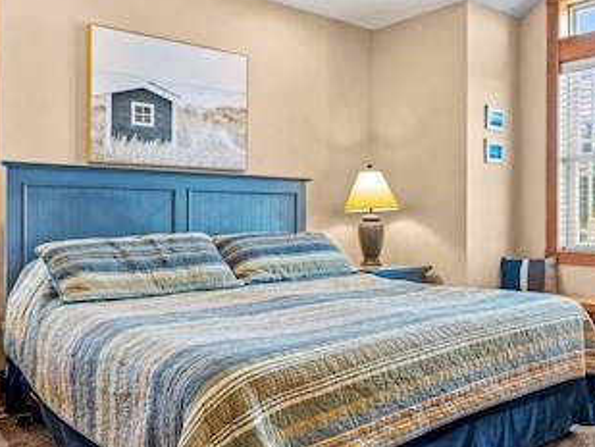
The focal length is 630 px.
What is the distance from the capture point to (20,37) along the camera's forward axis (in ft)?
11.2

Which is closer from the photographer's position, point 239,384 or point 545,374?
point 239,384

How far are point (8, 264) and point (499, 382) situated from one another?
7.97 ft

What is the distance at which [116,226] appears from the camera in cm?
359

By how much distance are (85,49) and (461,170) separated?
250cm

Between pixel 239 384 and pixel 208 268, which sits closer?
pixel 239 384

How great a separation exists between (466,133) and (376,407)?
278 centimetres

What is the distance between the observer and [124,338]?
209 cm

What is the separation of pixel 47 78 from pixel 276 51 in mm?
1588

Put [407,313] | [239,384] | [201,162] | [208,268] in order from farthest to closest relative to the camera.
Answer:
[201,162]
[208,268]
[407,313]
[239,384]

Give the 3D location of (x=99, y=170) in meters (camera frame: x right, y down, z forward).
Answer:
(-1.08, -0.29, 3.53)

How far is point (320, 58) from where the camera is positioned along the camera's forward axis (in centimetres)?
469

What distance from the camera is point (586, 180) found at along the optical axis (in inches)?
168

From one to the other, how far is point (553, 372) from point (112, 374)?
1749 millimetres

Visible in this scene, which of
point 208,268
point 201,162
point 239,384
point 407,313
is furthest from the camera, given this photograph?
point 201,162

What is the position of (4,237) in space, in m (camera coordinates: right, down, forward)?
(-1.49, 0.07, 3.31)

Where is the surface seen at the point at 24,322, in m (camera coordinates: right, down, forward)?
(-1.22, 0.44, 2.88)

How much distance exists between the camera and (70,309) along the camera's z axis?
8.67ft

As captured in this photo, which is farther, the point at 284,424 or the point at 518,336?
the point at 518,336

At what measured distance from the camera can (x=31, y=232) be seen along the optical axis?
10.9 ft

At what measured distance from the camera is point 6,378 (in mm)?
3238

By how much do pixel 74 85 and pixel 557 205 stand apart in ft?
10.7

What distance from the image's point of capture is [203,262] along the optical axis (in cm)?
325
